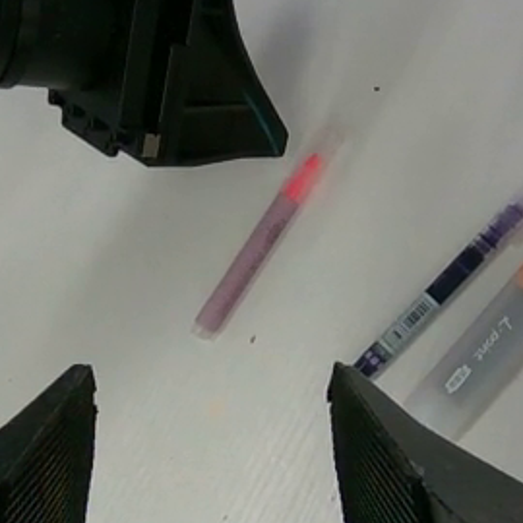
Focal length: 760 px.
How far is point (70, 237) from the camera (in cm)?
43.1
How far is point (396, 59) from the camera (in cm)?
37.1
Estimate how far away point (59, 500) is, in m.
0.113
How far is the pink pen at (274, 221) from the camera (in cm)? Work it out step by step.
True span ≈ 11.7 cm
Opposite edges: (201, 333), (331, 136)
Span in the image = sqrt((331 - 201)^2 + (333 - 136)^2) = 236 px
Depth = focal length * true span / span in the image = 760 * 11.7 / 236 = 37.7 cm
